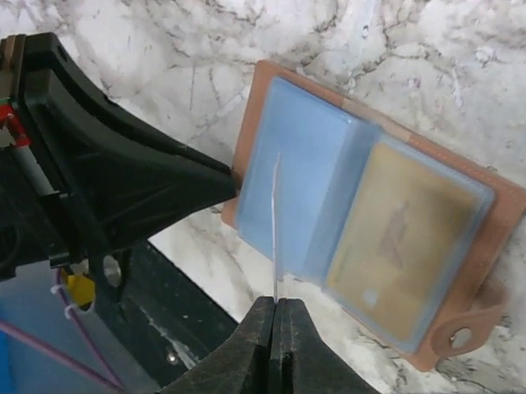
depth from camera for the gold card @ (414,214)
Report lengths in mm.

226 mm

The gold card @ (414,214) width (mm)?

60 mm

